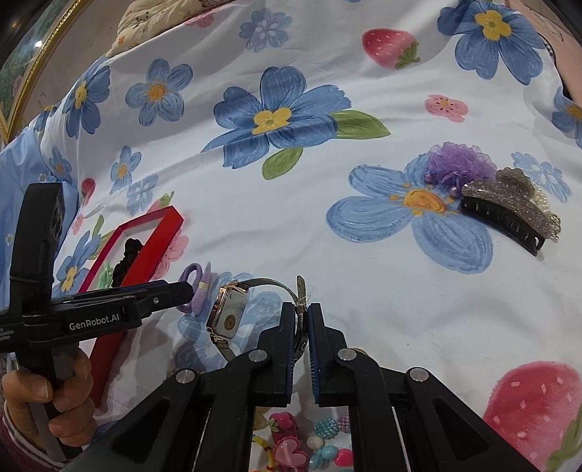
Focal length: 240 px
The depth gap between the surface at (395,266) and the farther surface at (390,116) is 0.152 m.
distance from the surface at (427,349) to the surface at (456,300) is roughly 0.038 m
The surface at (254,280) is at a depth of 0.150 m.
The distance separating the surface at (390,116) and the surface at (330,339) is roughly 0.345 m.
Of the surface at (292,245) and the surface at (427,349), the camera is farther from the surface at (292,245).
The extra depth of the surface at (456,300) over the surface at (330,339) is 0.038 m.
The distance from the surface at (395,266) to the surface at (254,280) is 0.098 m.
